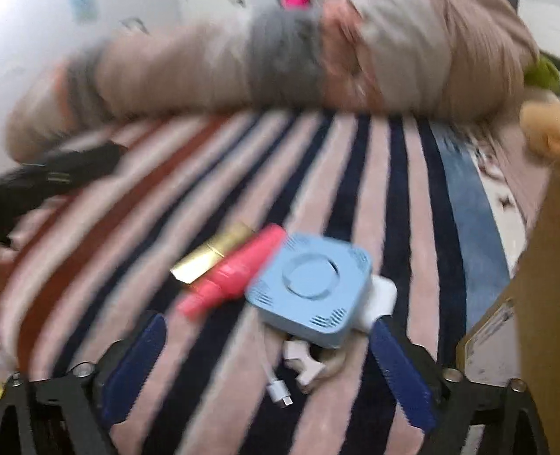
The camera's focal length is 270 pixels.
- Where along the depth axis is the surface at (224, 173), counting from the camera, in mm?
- The surface at (224, 173) sits about 395 millimeters away.
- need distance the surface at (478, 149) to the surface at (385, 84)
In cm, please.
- ~22.4 centimeters
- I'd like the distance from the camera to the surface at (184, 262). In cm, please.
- Depth: 27.2 centimeters.
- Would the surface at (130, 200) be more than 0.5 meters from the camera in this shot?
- no
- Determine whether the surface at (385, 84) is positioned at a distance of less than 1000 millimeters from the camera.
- yes
